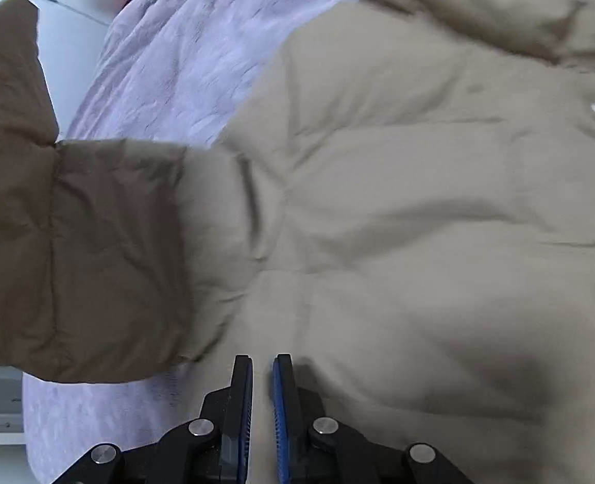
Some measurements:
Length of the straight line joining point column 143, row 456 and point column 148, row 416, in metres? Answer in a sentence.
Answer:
Measured in 3D, the distance from point column 143, row 456 to point column 148, row 416 is 0.180 metres.
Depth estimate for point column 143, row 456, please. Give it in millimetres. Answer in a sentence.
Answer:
From the lens, point column 143, row 456 is about 61 millimetres away.
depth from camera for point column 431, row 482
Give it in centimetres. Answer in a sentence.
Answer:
The distance from the camera to point column 431, row 482 is 5.2 centimetres.
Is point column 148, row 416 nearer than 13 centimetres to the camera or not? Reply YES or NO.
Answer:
NO.
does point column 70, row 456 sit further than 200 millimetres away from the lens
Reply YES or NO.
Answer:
YES.
